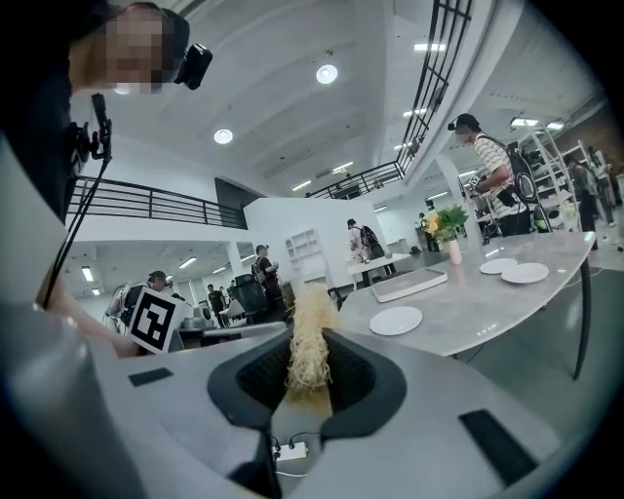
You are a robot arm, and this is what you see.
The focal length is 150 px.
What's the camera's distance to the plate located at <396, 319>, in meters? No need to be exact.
About 0.4 meters

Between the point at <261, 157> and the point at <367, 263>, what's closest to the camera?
The point at <367, 263>

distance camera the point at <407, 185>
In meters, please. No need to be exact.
About 4.4 meters

